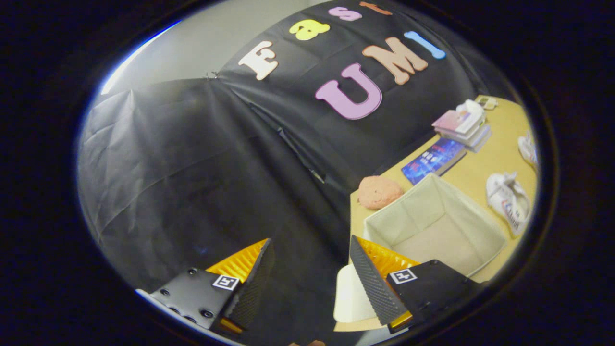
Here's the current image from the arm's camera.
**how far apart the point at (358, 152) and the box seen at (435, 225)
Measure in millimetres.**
620 millimetres.

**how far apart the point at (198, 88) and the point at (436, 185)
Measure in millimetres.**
1147 millimetres.

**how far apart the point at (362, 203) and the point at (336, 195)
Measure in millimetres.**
319 millimetres.

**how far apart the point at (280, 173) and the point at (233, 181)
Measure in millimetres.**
264 millimetres.

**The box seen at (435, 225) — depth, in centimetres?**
30.9 centimetres.

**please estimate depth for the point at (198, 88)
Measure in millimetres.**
570 millimetres.

